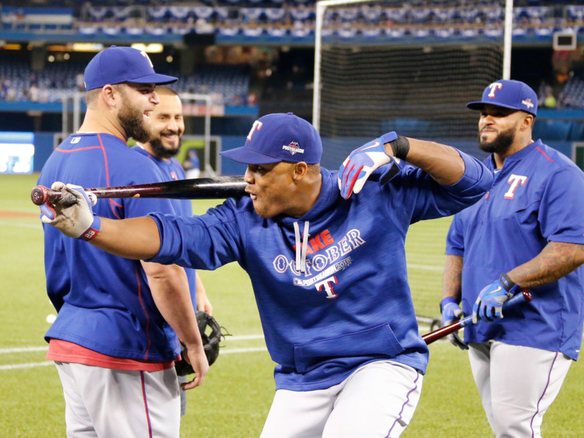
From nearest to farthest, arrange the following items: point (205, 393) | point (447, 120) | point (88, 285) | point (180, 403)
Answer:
point (88, 285), point (180, 403), point (205, 393), point (447, 120)

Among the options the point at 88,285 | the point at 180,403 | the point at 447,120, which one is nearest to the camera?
the point at 88,285

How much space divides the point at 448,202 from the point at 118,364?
4.94ft

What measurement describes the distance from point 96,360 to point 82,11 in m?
45.6

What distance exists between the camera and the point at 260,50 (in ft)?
151

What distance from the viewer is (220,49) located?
4642 centimetres

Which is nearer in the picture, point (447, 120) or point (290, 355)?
point (290, 355)

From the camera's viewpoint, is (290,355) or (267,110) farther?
(267,110)

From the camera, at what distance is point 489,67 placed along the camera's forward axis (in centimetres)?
1232

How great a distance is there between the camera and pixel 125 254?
2701mm

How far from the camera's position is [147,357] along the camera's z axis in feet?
10.3

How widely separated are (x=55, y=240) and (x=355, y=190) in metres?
1.27

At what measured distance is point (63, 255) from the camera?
3145mm

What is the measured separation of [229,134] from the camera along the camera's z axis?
42.7 meters

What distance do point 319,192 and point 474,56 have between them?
87.3 feet

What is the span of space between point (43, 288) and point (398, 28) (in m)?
24.7

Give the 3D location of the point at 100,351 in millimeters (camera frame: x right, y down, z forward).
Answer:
(-769, 533, 3030)

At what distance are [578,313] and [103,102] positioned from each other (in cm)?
263

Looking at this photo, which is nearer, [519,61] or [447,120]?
[447,120]

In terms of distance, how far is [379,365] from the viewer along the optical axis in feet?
9.81

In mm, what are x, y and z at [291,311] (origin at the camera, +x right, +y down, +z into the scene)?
(-2, 377, 3072)

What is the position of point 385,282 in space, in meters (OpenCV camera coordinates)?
(0.38, 0.26, 3.06)

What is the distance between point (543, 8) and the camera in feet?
131
